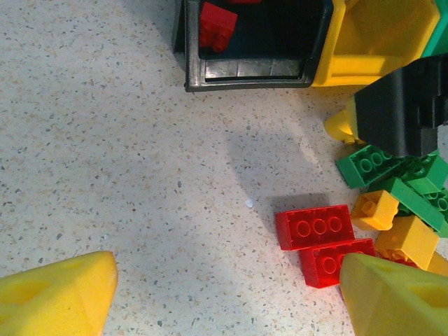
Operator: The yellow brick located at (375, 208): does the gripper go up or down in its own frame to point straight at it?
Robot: down
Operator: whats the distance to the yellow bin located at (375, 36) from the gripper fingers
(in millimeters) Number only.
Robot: 330
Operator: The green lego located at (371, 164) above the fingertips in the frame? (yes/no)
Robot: yes
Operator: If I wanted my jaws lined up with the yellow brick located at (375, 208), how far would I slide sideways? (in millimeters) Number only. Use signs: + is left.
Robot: -132
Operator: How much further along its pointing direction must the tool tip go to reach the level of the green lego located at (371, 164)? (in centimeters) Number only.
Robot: 17.0
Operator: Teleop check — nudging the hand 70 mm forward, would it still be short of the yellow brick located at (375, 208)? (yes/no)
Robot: yes
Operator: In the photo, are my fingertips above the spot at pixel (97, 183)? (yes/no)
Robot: no
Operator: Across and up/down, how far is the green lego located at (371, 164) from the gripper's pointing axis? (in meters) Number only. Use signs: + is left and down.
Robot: (-0.138, 0.043)
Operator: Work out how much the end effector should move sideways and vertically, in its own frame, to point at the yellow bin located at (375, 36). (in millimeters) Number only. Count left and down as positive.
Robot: (-166, -66)
